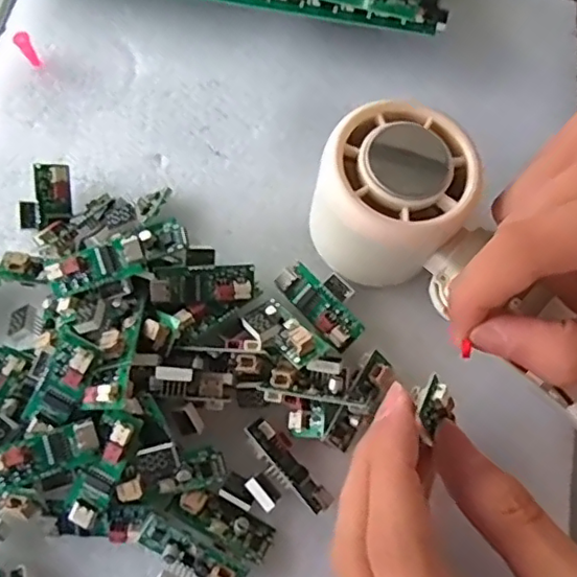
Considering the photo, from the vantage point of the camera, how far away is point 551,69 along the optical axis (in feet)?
0.962

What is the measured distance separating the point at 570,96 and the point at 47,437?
0.272 metres

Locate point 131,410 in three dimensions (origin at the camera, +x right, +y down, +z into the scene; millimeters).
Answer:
(-54, 41, 211)

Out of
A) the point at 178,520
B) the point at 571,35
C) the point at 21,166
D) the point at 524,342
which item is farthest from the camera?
the point at 571,35

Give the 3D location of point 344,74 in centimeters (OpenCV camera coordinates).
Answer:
(2.6, -10.1, 28.4)

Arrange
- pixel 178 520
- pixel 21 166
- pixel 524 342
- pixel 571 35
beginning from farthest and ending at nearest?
1. pixel 571 35
2. pixel 21 166
3. pixel 178 520
4. pixel 524 342

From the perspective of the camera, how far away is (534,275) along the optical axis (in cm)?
18.4

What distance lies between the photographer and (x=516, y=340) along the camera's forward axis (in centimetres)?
19.6

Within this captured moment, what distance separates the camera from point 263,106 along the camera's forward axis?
279 mm

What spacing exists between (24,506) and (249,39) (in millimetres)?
221

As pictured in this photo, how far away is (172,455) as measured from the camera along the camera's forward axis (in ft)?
0.678

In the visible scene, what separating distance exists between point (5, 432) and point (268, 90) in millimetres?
180

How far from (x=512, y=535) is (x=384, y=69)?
204mm

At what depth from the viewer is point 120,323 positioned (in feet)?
0.725

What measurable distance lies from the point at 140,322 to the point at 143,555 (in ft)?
0.270

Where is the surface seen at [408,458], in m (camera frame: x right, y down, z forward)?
(0.034, 0.048, 0.177)

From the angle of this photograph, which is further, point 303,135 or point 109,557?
point 303,135

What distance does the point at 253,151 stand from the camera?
271 mm

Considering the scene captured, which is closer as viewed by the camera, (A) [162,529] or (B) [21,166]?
(A) [162,529]

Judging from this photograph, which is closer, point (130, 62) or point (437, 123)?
point (437, 123)

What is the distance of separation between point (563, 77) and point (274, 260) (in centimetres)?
17.1

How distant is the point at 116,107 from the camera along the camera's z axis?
280 mm

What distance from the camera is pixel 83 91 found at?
282 mm
